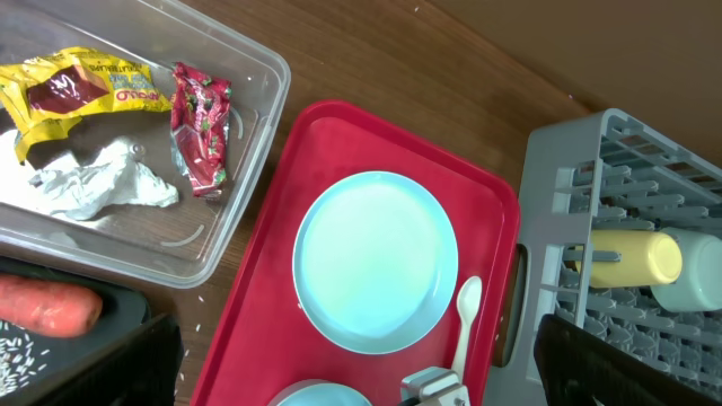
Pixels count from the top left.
Which is nearer to the camera, would you say: the red wrapper at (201,97) or the pale blue plate at (375,249)?
The red wrapper at (201,97) and the pale blue plate at (375,249) differ in depth, and the closer of them is the red wrapper.
The pale blue plate at (375,249) and the red wrapper at (201,97): distance? [centimeters]
A straight line from the pale blue plate at (375,249) to the red wrapper at (201,97) would be 22.5 cm long.
distance from the white tissue wad at (116,181) to the white spoon at (469,293)? [centimeters]
The Euclidean distance from the white tissue wad at (116,181) to the white spoon at (469,293) measures 37.1 cm.
